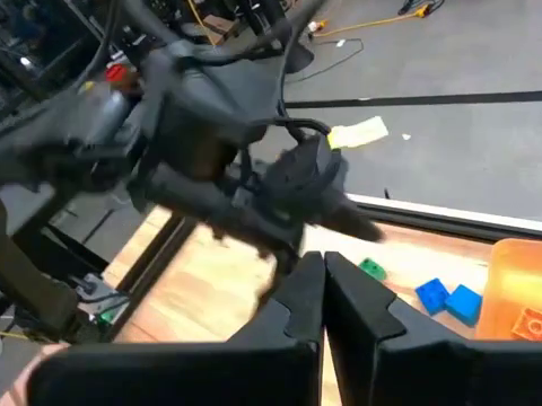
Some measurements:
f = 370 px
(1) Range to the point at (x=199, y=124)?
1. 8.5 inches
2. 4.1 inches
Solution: 1
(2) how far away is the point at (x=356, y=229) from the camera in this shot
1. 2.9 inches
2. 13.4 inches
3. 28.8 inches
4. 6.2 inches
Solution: 2
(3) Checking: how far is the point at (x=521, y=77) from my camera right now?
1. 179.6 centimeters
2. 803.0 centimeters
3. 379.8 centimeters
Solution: 1
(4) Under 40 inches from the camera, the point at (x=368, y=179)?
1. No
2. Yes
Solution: 1
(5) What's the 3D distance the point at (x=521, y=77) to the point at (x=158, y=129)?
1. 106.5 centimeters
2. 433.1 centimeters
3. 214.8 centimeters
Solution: 3
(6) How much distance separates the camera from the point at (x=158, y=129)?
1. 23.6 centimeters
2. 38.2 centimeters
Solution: 1
